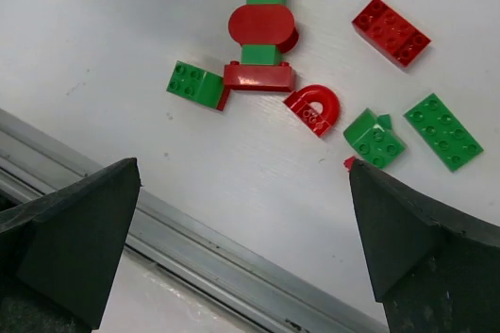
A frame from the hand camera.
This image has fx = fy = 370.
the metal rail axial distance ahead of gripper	0.06 m
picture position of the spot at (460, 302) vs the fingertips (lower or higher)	Lower
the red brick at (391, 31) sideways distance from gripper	Right by 0.12 m
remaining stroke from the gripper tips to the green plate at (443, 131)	0.12 m
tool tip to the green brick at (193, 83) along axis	0.17 m
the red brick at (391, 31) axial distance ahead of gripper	0.19 m
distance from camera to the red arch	0.35 m
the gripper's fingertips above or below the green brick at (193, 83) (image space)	Below
